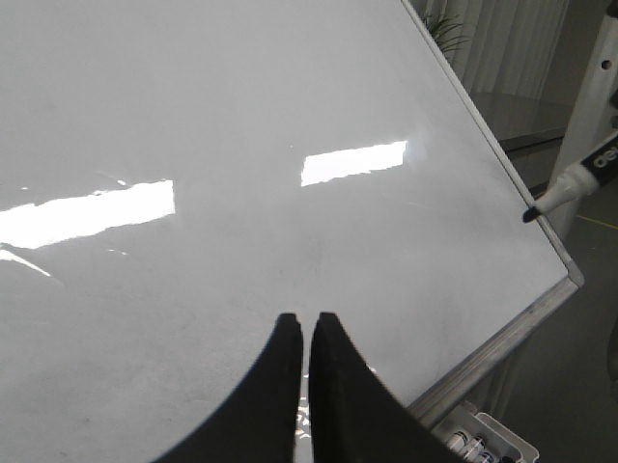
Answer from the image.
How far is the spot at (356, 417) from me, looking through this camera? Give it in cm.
That's 7.2 cm.

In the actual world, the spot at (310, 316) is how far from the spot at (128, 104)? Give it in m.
It's about 0.178 m.

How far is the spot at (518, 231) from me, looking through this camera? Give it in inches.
20.9 in, roughly.

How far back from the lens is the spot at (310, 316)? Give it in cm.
Its depth is about 31.1 cm.

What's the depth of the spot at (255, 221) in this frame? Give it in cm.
It's about 31.9 cm away.

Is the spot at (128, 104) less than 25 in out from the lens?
yes

